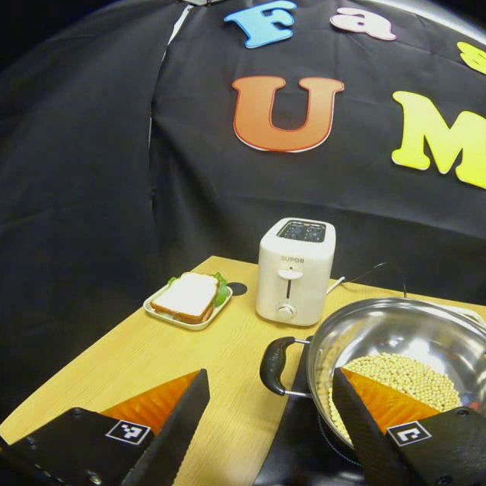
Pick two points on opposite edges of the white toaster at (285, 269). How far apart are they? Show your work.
Physical size ≈ 11.0 cm
Endpoints: (258, 266), (329, 276)
Apparent size = √((329 − 258)² + (276 − 266)²) = 72 px
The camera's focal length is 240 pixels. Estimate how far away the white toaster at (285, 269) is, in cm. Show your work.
Depth = focal length × physical size / apparent size = 240 × 11.0 / 72 = 36.7 cm
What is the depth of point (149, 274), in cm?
72.8
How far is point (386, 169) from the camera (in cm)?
56.1
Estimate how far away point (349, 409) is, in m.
0.106
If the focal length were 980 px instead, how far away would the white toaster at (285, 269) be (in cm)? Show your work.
Depth = focal length × physical size / apparent size = 980 × 11.0 / 72 = 149.7 cm
